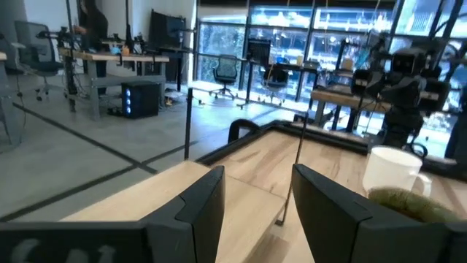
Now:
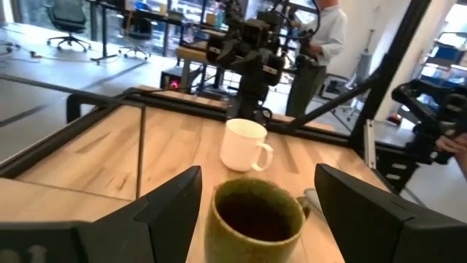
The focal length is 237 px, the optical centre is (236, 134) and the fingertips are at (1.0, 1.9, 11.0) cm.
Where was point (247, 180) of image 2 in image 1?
[403, 192]
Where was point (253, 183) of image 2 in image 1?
[409, 198]
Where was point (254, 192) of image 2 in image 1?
[410, 208]
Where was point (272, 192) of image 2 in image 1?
[432, 212]
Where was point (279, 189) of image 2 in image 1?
[443, 209]
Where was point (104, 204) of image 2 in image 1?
[262, 194]
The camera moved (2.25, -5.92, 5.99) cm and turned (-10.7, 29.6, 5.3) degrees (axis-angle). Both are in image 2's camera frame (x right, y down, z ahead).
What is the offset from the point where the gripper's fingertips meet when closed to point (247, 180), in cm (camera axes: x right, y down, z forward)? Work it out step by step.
Same point in image 1: (403, 192)
Lens distortion: small
With the camera's turn undone = (403, 192) rotated by (10.7, -29.6, -5.3) degrees = (259, 132)
Disparity in y = 132 - 180 = -48 px
Pixels from centre = 132 - 134 = -2 px
Depth = (focal length * move down - pixels from centre * move ahead) / disparity = (237 * (-5.92) - (-2) * 5.99) / (-48) = (-1403.04 - (-11.98)) / (-48) = -1391.06 / (-48) = 29.0 cm
Right of the camera = (x - centre x) * depth / focal length = (247 - 236) * 29.0 / 237 = 1.3 cm
Down from the camera = (y - centre y) * depth / focal length = (180 - 134) * 29.0 / 237 = 5.6 cm
From the fingertips = (right, down, depth) - fingertips = (1.3, 5.6, 29.0) - (1.0, 1.9, 11.0) = (0.3, 3.7, 18.0) cm
Would closing now pinch that exact spot? no
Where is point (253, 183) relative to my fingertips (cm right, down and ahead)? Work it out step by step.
Same point in image 1: (409, 198)
Lens distortion: small
With the camera's turn undone = (409, 198) rotated by (10.7, -29.6, -5.3) degrees = (263, 136)
Disparity in y = 136 - 183 = -47 px
Pixels from centre = 136 - 134 = 2 px
Depth = (focal length * move down - pixels from centre * move ahead) / disparity = (237 * (-5.92) - 2 * 5.99) / (-47) = (-1403.04 - 11.98) / (-47) = -1415.02 / (-47) = 30.1 cm
Right of the camera = (x - centre x) * depth / focal length = (253 - 236) * 30.1 / 237 = 2.2 cm
Down from the camera = (y - centre y) * depth / focal length = (183 - 134) * 30.1 / 237 = 6.2 cm
From the fingertips = (right, down, depth) - fingertips = (2.2, 6.2, 30.1) - (1.0, 1.9, 11.0) = (1.2, 4.3, 19.1) cm
Would closing now pinch that exact spot? no
